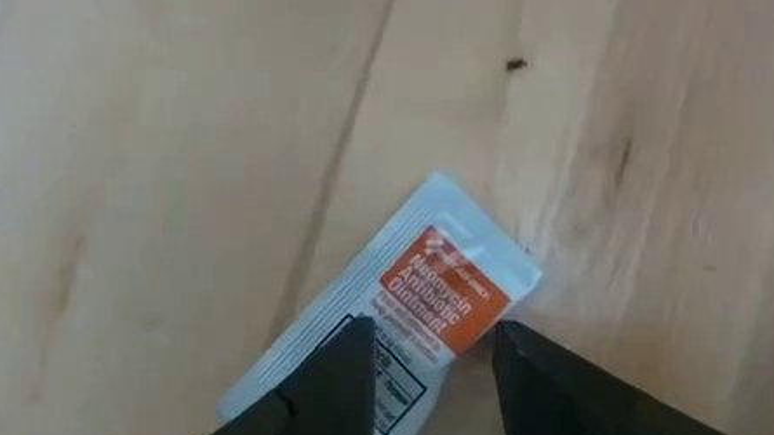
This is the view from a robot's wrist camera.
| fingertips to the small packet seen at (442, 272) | 20 mm |
